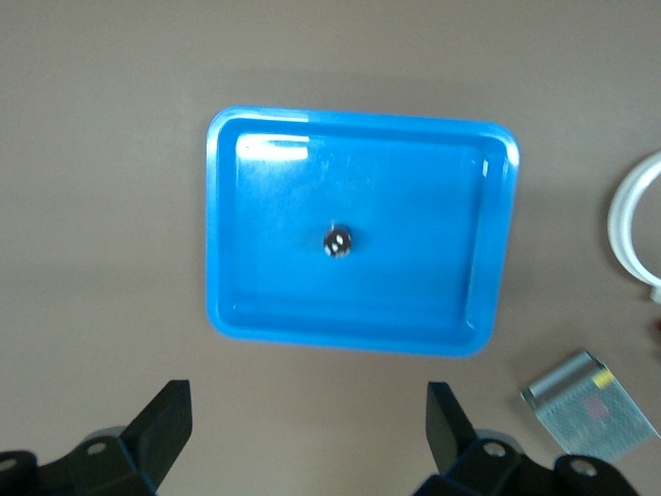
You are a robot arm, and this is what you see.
the blue tray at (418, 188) camera depth (centimetres) = 46.2
left or right from the gripper to the blue tray = right
the blue tray up/down from approach axis (gripper frame) (centimetres; use signs: + is up) = 10.9
